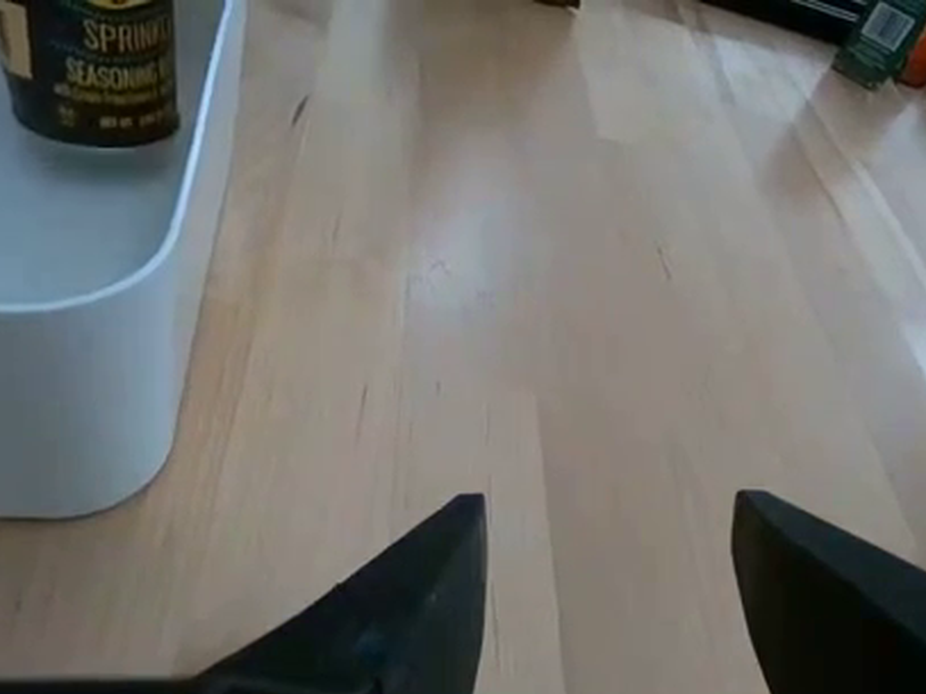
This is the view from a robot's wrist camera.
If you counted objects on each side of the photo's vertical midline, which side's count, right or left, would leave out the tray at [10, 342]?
Right
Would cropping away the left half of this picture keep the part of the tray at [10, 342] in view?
No
